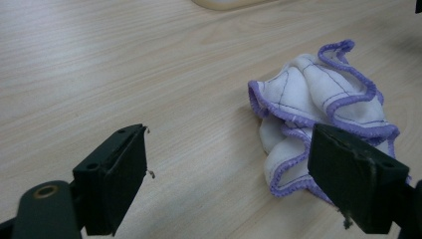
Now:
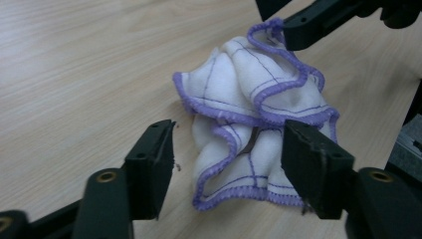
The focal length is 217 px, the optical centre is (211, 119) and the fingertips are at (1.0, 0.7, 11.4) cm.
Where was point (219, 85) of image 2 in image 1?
[293, 93]
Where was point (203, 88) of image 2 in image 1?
[279, 95]
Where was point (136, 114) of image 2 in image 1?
[211, 113]
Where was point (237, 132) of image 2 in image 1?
[308, 135]
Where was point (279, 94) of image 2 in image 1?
[349, 105]
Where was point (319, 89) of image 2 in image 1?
[381, 105]
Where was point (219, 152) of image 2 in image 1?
[291, 150]
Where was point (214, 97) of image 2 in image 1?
[289, 103]
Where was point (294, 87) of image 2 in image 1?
[363, 100]
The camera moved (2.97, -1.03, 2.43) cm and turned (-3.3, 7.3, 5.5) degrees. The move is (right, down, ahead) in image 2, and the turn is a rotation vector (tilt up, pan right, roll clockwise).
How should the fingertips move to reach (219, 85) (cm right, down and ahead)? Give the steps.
In image 1: (293, 93)
Lens distortion: small
Corrected for the turn = (293, 93) rotated by (3.3, -7.3, -5.5) degrees = (260, 75)
Disparity in x = 260 − 219 = 41 px
Pixels from centre = 260 − 211 = 49 px
Depth = (focal length × move right − pixels from centre × move ahead) ÷ disparity = (217 × 2.97 − 49 × 2.43) ÷ 41 = (644.49 − 119.07) ÷ 41 = 525.42 ÷ 41 = 12.8 cm
Right of the camera = (x − centre x) × depth ÷ focal length = (219 − 211) × 12.8 ÷ 217 = 0.5 cm
Down from the camera = (y − centre y) × depth ÷ focal length = (85 − 119) × 12.8 ÷ 217 = -2.0 cm
Offset = (right, down, depth) − fingertips = (0.5, -2.0, 12.8) − (1.0, 0.7, 11.4) = (-0.5, -2.7, 1.4) cm
Between the fingers? no
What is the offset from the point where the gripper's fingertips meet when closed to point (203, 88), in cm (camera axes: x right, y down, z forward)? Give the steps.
In image 1: (279, 95)
Lens distortion: small
Corrected for the turn = (279, 95) rotated by (3.3, -7.3, -5.5) degrees = (247, 78)
Disparity in x = 247 − 203 = 44 px
Pixels from centre = 247 − 211 = 36 px
Depth = (focal length × move right − pixels from centre × move ahead) ÷ disparity = (217 × 2.97 − 36 × 2.43) ÷ 44 = (644.49 − 87.48) ÷ 44 = 557.01 ÷ 44 = 12.7 cm
Right of the camera = (x − centre x) × depth ÷ focal length = (203 − 211) × 12.7 ÷ 217 = -0.5 cm
Down from the camera = (y − centre y) × depth ÷ focal length = (88 − 119) × 12.7 ÷ 217 = -1.8 cm
Offset = (right, down, depth) − fingertips = (-0.5, -1.8, 12.7) − (1.0, 0.7, 11.4) = (-1.5, -2.5, 1.3) cm
Between the fingers? no
